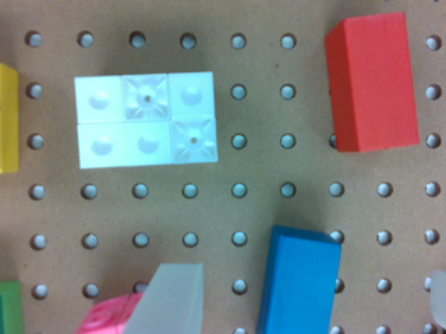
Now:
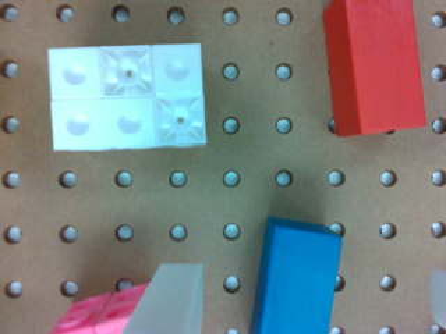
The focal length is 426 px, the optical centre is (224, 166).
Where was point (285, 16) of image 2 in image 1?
[289, 40]
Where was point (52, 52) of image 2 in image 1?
[78, 80]
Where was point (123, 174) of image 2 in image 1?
[139, 186]
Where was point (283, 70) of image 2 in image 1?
[287, 90]
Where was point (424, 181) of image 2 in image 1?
[418, 192]
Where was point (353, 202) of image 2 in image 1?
[352, 211]
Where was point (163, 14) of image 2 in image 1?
[177, 40]
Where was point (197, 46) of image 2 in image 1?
[209, 74]
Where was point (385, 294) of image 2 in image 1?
[381, 295]
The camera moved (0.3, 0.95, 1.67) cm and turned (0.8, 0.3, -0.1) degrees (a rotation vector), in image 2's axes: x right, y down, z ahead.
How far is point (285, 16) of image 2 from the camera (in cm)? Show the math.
In image 1: (289, 40)
Lens distortion: small
Without the rotation = (289, 40) rotated by (-0.8, -0.3, 0.1) degrees = (287, 47)
Shift in y = 47 - 16 = 31 px
Pixels from centre = 47 - 166 = -119 px
Depth = (focal length · move down - pixels from centre · move ahead) / shift = (426 · 0.95 - (-119) · 1.67) / 31 = (404.7 - (-198.73)) / 31 = 603.43 / 31 = 19.5 cm
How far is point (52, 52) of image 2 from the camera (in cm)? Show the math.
In image 1: (78, 80)
Lens distortion: small
Without the rotation = (78, 80) rotated by (-0.8, -0.3, 0.1) degrees = (76, 86)
Shift in y = 86 - 52 = 34 px
Pixels from centre = 86 - 166 = -80 px
Depth = (focal length · move down - pixels from centre · move ahead) / shift = (426 · 0.95 - (-80) · 1.67) / 34 = (404.7 - (-133.6)) / 34 = 538.3 / 34 = 15.8 cm
